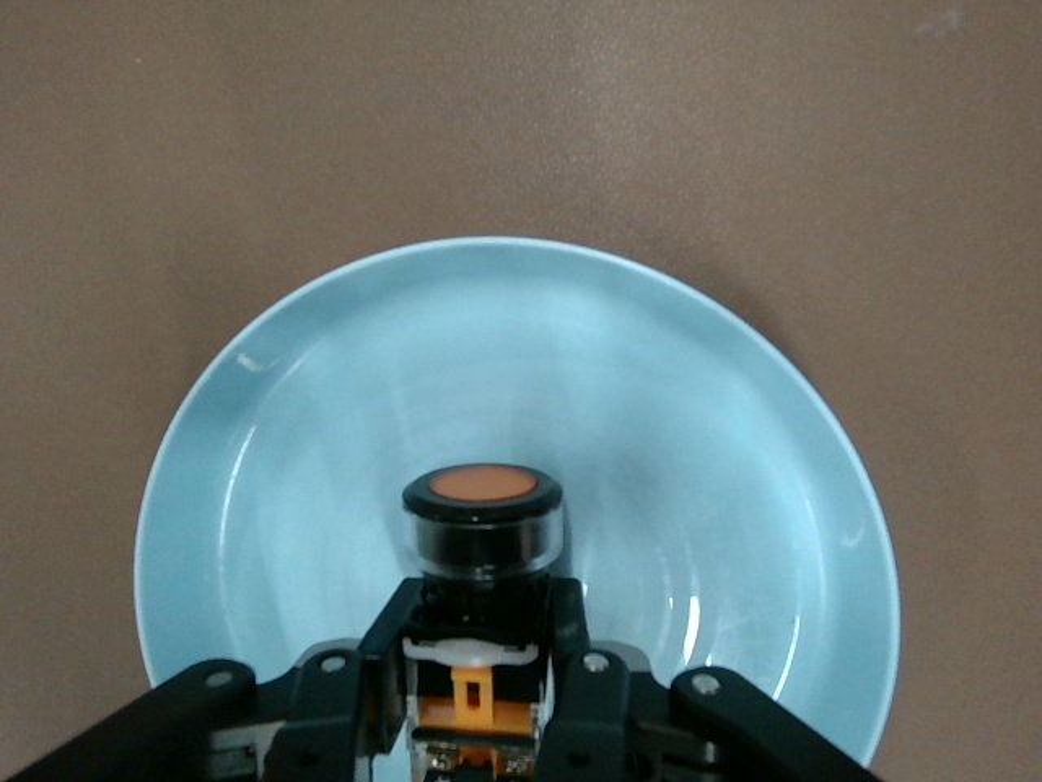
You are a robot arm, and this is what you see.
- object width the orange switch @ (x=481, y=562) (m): 0.032
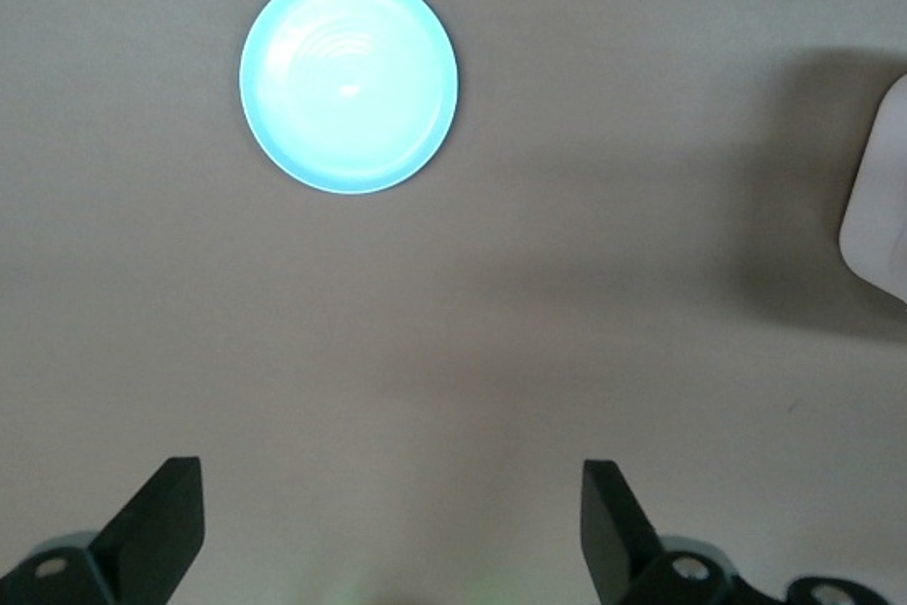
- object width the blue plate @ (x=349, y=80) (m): 0.188
